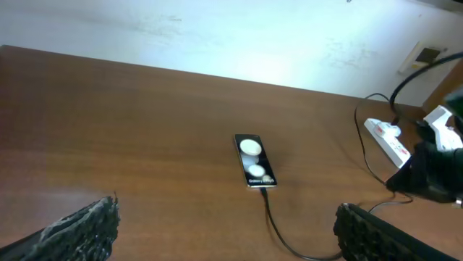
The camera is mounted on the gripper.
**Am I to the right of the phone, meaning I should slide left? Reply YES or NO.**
NO

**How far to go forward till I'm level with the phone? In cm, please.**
36.2

